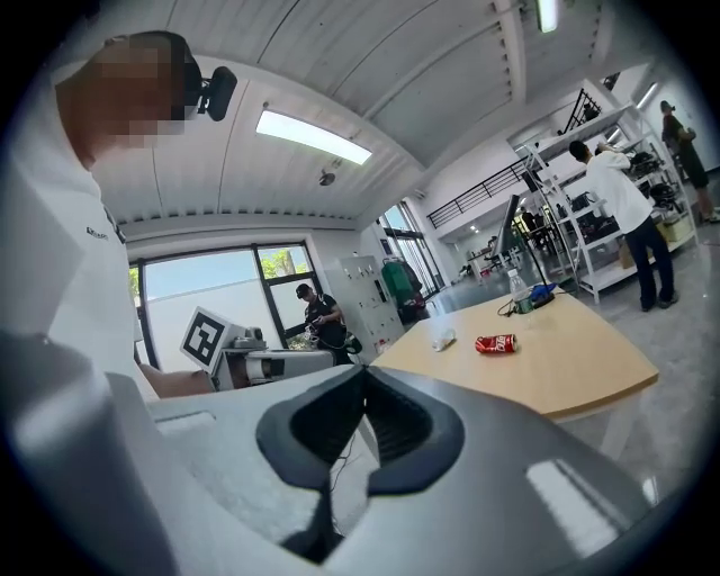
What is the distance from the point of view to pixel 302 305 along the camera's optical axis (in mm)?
2609

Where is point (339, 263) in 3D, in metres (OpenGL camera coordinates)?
(-0.389, 0.279, -2.480)

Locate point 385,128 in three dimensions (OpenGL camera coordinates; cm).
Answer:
(23.1, 180.3, -158.1)

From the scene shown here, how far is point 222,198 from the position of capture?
1.58 m

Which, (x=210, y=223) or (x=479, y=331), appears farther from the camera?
(x=210, y=223)

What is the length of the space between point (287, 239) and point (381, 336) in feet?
7.31

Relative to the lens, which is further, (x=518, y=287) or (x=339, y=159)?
(x=339, y=159)

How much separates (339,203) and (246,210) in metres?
1.50

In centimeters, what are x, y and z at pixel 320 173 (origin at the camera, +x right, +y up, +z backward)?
(-60.2, 144.2, -198.7)

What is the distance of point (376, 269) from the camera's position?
3087mm

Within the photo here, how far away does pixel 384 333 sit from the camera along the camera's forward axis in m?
2.61

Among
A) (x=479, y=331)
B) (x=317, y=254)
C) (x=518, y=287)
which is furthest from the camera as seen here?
(x=317, y=254)

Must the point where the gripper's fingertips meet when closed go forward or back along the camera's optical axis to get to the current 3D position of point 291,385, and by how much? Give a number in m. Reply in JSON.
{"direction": "back", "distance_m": 0.031}

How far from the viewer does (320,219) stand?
9.668 ft

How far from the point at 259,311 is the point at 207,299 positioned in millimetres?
725

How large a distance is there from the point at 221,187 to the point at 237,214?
550mm

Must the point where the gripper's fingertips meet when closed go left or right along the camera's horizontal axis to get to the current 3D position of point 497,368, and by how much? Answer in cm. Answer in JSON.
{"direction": "right", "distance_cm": 40.1}

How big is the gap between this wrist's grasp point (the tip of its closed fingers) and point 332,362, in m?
0.11

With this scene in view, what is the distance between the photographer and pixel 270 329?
2.18m

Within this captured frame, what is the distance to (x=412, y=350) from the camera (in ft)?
2.87

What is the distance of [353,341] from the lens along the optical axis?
7.605 feet

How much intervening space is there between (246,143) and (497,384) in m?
2.31

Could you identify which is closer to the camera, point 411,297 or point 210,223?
point 210,223

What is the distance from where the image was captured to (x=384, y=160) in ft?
7.02

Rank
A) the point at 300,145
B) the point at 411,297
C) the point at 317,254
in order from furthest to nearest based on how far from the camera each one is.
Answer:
the point at 411,297 > the point at 317,254 > the point at 300,145

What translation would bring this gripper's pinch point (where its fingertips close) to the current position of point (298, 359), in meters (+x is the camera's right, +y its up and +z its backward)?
(-0.073, -0.040, -0.080)

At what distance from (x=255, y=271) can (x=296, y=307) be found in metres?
0.83
